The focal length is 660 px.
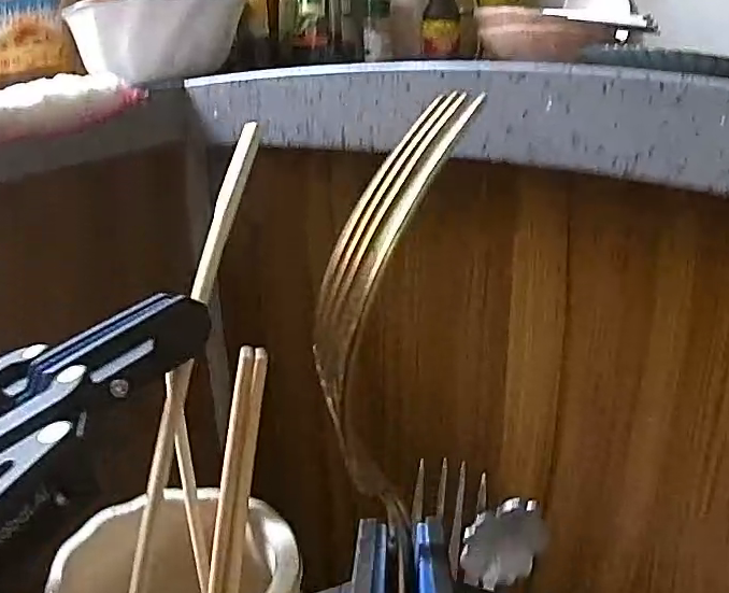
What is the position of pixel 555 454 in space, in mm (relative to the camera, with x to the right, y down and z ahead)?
(104, 85, 344)

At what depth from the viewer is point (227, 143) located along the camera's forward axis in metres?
0.411

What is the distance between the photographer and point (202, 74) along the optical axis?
25.17 inches

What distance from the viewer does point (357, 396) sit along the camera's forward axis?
0.439m

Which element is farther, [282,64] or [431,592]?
[282,64]

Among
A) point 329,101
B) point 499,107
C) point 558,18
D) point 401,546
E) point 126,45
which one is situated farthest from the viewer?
point 558,18

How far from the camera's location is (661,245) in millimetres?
276

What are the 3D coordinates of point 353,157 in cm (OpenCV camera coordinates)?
(-0.7, -8.2, 38.3)

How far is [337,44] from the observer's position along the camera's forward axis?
2.341ft

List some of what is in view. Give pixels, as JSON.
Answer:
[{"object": "gold fork", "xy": [377, 257]}, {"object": "silver fork", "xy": [457, 513]}]

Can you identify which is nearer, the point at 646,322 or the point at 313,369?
the point at 646,322

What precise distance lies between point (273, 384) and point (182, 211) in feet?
0.489

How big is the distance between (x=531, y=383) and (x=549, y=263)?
68mm

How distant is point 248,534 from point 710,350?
21.3 centimetres

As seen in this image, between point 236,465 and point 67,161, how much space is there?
0.261 meters

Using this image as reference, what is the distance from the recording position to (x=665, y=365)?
0.289m

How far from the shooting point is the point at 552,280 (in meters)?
0.320

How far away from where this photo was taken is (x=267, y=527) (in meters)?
0.206
